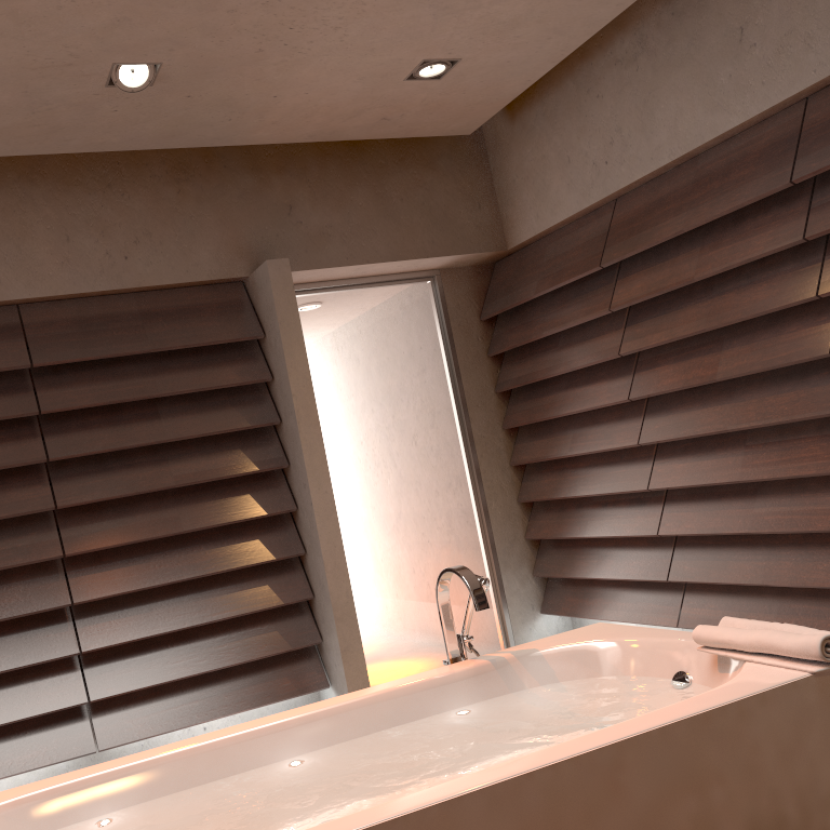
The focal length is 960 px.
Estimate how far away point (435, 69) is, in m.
3.607
